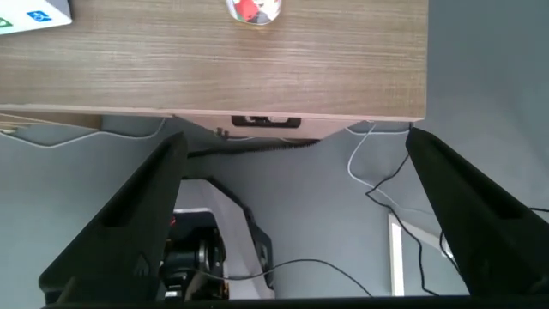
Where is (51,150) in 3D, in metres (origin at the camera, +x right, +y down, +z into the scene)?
(-0.807, -0.011, 1.006)

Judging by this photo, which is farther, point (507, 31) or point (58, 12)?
point (507, 31)

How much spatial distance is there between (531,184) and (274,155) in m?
0.946

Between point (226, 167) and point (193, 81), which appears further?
point (226, 167)

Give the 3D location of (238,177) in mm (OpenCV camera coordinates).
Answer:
(-128, 86, 1010)

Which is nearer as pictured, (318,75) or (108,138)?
(318,75)

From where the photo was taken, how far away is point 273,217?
1001 millimetres

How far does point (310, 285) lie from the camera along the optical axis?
0.988 metres

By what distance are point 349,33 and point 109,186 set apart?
99.1 cm

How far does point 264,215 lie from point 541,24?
4.147ft

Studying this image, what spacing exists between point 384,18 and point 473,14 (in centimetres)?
102.9

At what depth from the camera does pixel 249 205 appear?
100.6 centimetres

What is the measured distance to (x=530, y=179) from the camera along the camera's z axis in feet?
3.325

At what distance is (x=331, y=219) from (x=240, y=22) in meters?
0.818

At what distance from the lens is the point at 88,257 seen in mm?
65

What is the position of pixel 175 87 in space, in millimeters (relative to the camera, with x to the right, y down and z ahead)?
(-113, -75, 320)

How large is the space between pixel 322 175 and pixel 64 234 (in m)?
0.950

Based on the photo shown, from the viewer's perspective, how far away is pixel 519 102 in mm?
1037

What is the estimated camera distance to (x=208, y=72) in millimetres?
320

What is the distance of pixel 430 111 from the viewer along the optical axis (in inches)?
40.56

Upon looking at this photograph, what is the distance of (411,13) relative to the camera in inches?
12.60
